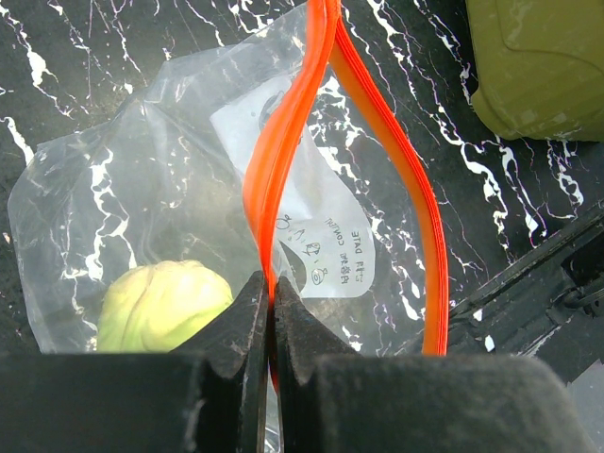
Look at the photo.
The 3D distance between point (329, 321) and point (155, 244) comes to 159 mm.
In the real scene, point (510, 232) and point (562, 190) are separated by 95 mm, point to point.
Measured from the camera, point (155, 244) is 312 mm away.
